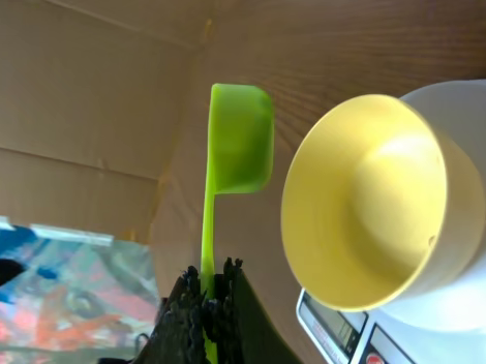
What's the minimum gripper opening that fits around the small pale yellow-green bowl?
Just about 0.114 m.
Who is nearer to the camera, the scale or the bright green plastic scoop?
The bright green plastic scoop is closer to the camera.
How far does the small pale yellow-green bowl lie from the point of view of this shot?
0.202 m from the camera.
